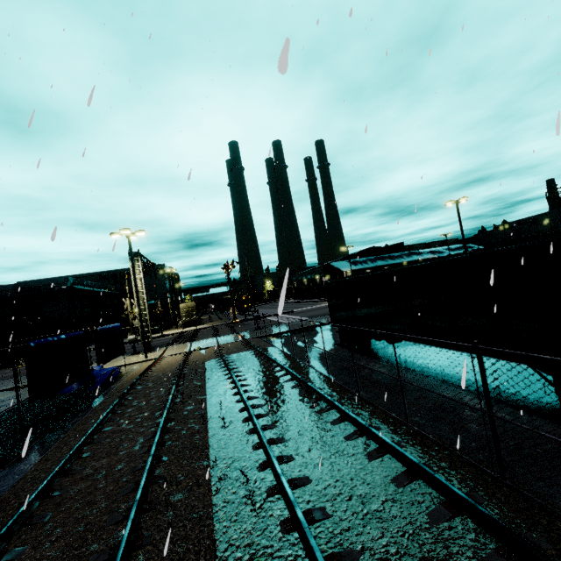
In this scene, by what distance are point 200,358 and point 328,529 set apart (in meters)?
15.7

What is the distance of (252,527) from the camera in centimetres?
413

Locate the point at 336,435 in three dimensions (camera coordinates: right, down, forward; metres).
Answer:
(1.23, 3.43, 6.21)

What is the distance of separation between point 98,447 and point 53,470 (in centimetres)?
100

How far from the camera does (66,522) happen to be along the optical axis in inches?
190

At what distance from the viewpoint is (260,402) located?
8.79m

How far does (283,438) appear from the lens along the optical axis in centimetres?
640

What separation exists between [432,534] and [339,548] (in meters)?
1.19

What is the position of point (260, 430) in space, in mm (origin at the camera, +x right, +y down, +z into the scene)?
(-456, 3473, 6480)

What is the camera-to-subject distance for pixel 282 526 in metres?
3.97

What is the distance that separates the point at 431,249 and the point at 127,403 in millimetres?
84872

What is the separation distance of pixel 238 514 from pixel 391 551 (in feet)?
7.59

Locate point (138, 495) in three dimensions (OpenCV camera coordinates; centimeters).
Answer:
(-245, 373, 486)

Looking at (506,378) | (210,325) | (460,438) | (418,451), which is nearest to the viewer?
(418,451)

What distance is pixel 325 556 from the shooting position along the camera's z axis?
3.39 m

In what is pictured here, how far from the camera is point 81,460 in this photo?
22.7ft

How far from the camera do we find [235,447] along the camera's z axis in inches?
253

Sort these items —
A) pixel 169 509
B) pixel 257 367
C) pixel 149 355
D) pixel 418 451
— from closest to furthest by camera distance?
pixel 169 509 < pixel 418 451 < pixel 257 367 < pixel 149 355

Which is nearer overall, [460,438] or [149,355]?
[460,438]

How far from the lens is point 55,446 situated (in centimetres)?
828

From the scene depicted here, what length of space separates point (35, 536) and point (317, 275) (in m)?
67.7

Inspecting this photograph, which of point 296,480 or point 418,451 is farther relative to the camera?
point 418,451

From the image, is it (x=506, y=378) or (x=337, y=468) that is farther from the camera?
(x=506, y=378)
